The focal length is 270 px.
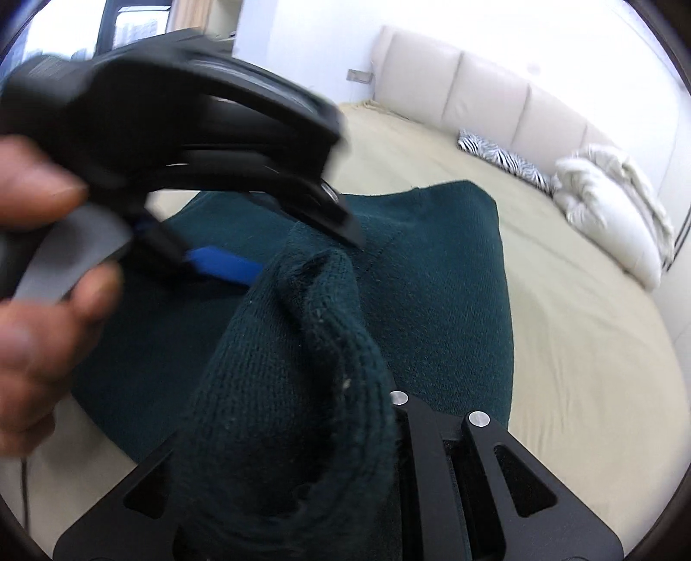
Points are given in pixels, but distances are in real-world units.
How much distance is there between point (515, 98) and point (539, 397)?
1782mm

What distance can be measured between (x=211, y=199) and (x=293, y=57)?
1.961m

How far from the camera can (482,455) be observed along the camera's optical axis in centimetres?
5.3

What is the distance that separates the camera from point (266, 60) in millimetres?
1352

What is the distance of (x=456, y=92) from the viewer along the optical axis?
1.254 meters

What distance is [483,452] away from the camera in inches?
2.13

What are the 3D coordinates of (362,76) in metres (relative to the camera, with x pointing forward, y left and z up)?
(1.587, -0.184, 1.565)

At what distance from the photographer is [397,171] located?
0.514 metres

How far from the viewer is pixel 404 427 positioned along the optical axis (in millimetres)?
70

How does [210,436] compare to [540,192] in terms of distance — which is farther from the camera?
[540,192]

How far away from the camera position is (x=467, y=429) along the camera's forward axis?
0.065 m

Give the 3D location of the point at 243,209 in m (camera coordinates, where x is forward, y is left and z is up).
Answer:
(0.260, 0.098, 0.077)

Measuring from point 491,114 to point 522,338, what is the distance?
164.6 cm

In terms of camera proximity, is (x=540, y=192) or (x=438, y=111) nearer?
(x=540, y=192)

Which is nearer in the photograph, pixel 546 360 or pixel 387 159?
pixel 546 360

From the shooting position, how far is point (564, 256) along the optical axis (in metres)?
0.479
